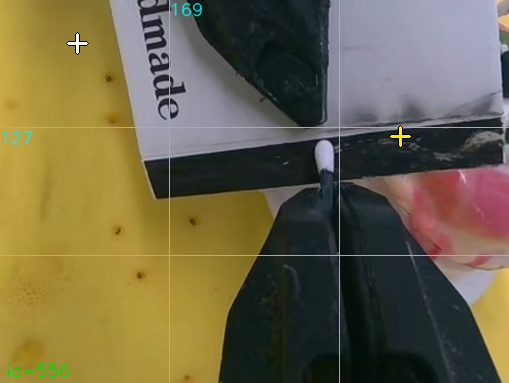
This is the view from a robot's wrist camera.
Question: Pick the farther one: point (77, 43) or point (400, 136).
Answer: My answer is point (77, 43).

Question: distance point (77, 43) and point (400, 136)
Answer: About 0.115 m apart.

